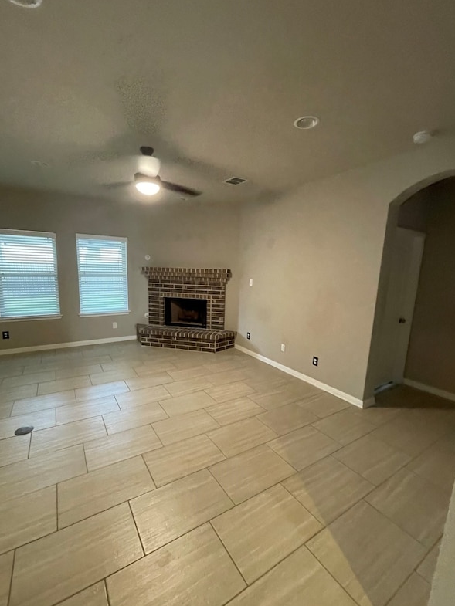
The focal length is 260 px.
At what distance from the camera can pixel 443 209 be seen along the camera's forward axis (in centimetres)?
330

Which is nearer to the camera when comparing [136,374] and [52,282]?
[136,374]

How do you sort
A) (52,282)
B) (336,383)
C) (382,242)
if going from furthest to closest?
(52,282) > (336,383) > (382,242)

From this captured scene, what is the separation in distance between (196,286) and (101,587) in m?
4.17

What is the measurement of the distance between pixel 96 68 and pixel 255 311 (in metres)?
3.51

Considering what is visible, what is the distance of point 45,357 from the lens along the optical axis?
408 centimetres

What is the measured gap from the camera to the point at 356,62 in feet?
4.96

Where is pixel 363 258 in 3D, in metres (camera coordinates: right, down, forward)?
(1.46, -0.46, 2.87)

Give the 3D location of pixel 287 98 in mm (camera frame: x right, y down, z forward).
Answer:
(400, -1359, 1813)

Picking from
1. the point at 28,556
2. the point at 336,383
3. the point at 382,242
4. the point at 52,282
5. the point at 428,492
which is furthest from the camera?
the point at 52,282

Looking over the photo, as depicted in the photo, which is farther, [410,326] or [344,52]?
[410,326]

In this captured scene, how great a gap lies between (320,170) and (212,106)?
1.62m

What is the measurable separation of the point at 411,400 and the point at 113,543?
11.1 ft

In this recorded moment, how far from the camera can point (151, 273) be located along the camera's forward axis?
5.04 meters

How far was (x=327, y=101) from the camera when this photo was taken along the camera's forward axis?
6.00ft

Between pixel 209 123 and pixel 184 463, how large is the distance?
2.68m

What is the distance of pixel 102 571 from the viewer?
49.3 inches

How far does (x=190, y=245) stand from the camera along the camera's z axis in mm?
5024

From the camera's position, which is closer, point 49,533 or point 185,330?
point 49,533

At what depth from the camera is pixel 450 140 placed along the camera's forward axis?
7.26 feet

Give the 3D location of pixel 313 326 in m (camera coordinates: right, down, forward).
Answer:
(1.12, 0.32, 3.44)

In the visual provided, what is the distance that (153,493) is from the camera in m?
1.72

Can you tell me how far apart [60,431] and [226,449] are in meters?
1.50
